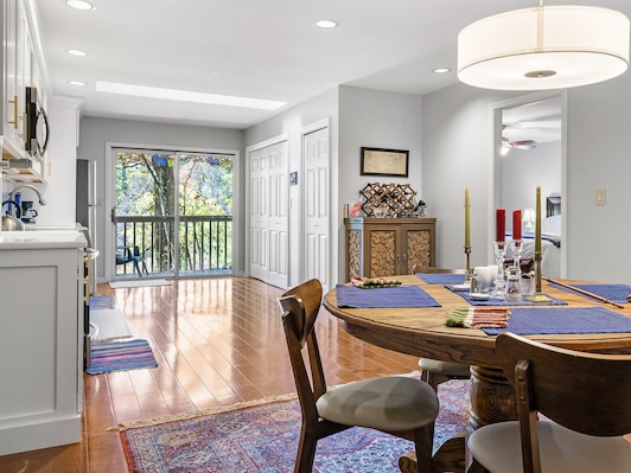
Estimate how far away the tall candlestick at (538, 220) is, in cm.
177.9
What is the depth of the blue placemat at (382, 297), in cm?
185.6
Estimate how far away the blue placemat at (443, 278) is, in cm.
244.3
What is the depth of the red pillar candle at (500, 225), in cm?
185.4
